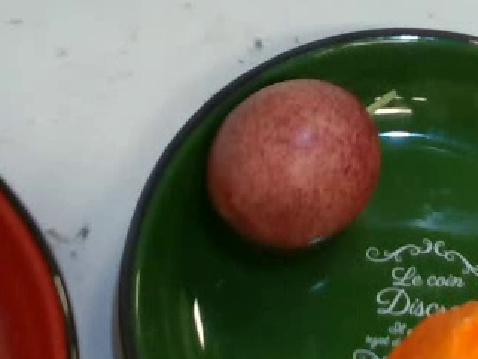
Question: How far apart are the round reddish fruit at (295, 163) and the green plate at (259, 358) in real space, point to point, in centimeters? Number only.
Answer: 7.8

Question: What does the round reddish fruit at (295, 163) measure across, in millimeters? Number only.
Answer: 63

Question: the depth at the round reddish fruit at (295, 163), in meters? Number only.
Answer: 0.317

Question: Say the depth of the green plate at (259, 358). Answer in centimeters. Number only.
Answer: 34.6

